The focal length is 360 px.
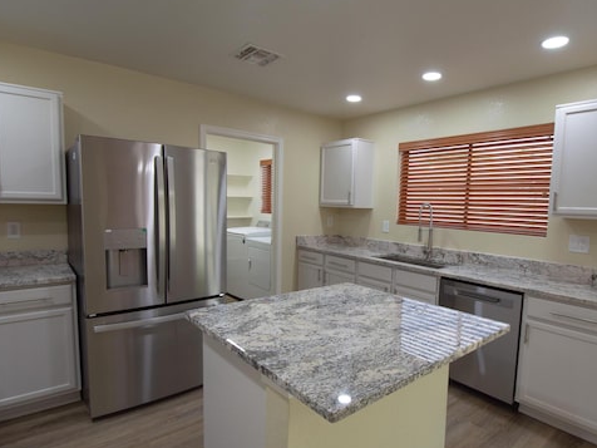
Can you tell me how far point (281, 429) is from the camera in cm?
109

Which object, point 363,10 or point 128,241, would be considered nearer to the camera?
point 363,10

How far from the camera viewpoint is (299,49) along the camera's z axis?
8.01 ft

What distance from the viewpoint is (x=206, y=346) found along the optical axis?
1.63 metres

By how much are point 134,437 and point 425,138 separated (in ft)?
11.1

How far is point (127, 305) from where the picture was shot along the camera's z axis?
246 centimetres

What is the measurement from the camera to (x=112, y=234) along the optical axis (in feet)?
7.81

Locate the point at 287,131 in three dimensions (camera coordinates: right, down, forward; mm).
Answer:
(-102, -1036, 4022)

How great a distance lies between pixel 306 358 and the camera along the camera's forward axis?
1140mm

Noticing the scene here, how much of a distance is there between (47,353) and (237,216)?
12.2 feet

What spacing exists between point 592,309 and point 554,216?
740 millimetres

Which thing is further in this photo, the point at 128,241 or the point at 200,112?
the point at 200,112

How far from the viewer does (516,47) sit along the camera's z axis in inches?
85.9

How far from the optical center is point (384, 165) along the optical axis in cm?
392

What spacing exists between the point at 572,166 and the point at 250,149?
15.2 ft

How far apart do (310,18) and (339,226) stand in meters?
2.76

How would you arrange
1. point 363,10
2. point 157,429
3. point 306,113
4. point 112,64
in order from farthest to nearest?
point 306,113, point 112,64, point 157,429, point 363,10

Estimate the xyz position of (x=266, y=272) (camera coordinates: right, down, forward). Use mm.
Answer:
(-361, 581, 4249)

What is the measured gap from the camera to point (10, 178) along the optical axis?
8.09ft

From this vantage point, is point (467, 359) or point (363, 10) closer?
point (363, 10)

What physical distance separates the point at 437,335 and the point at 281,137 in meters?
3.07

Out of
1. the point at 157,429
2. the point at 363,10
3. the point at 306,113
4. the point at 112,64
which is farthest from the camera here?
the point at 306,113

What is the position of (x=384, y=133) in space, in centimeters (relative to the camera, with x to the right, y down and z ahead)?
(97, -101, 393)
